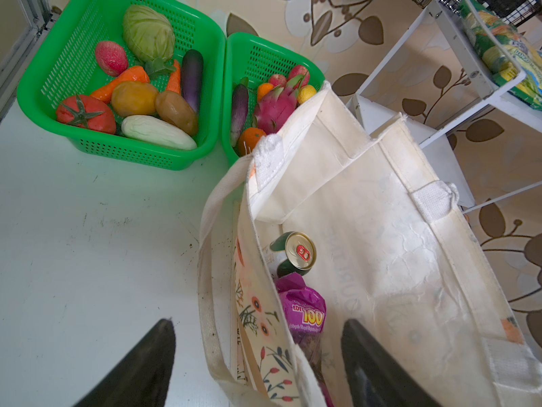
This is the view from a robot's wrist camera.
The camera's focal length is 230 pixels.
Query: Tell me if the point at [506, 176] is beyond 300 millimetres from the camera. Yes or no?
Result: yes
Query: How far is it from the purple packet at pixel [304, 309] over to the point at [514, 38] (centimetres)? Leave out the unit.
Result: 40.2
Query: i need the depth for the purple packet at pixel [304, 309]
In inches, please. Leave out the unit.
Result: 11.4
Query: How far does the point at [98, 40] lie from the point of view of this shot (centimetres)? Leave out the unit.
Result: 42.8
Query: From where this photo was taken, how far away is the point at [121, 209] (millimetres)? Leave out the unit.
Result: 361
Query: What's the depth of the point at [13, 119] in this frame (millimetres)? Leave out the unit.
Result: 344
